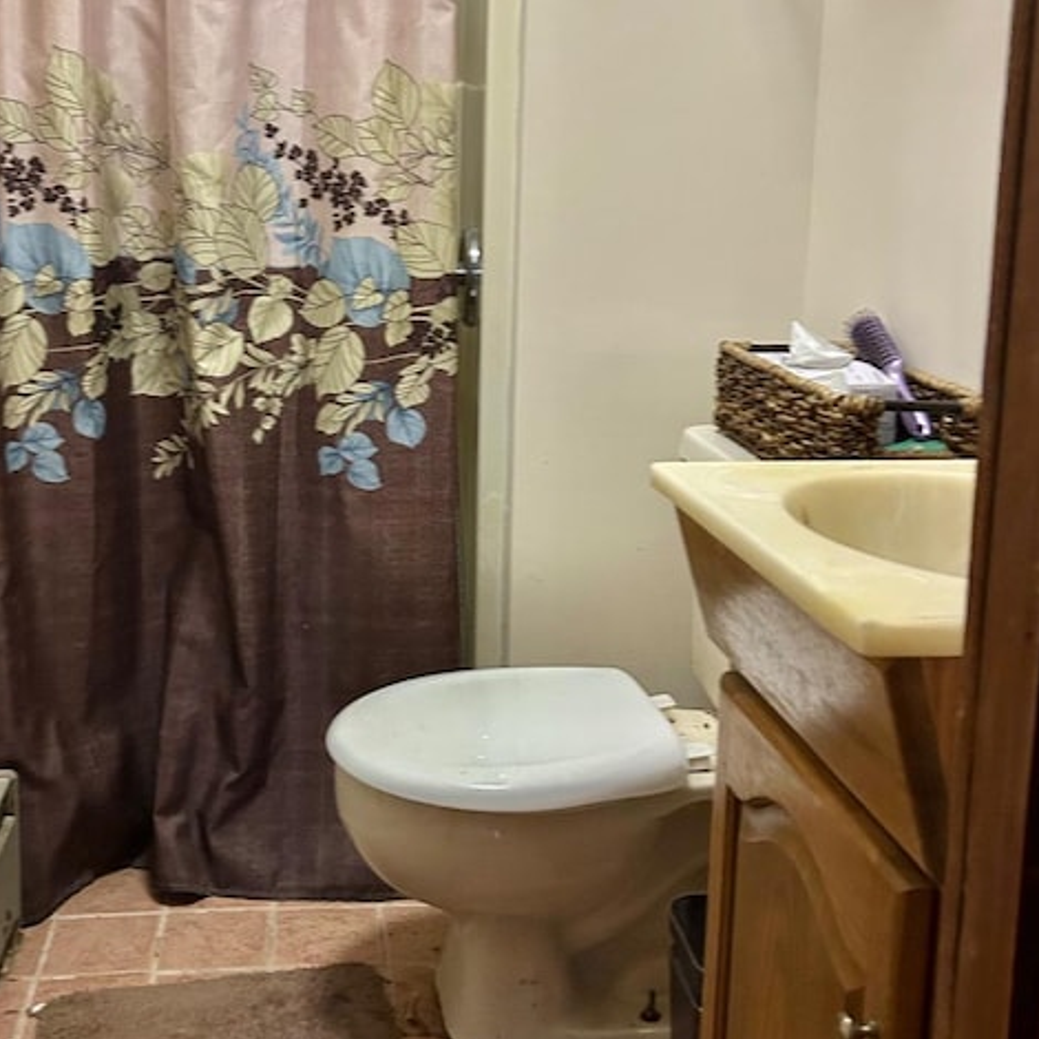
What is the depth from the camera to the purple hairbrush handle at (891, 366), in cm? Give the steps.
Opposite edges: (856, 315), (931, 440)
True size across the view: about 18.4 cm
Apparent size = sqrt((931 - 856)^2 + (440 - 315)^2) = 146 px
Focal length: about 1340 px
Depth = focal length * true size / apparent size = 1340 * 18.4 / 146 = 168.9 cm
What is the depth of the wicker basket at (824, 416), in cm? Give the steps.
Opposite edges: (714, 400), (981, 410)
True size across the view: about 31.5 cm
Apparent size = sqrt((981 - 714)^2 + (410 - 400)^2) = 267 px
Depth = focal length * true size / apparent size = 1340 * 31.5 / 267 = 158.1 cm
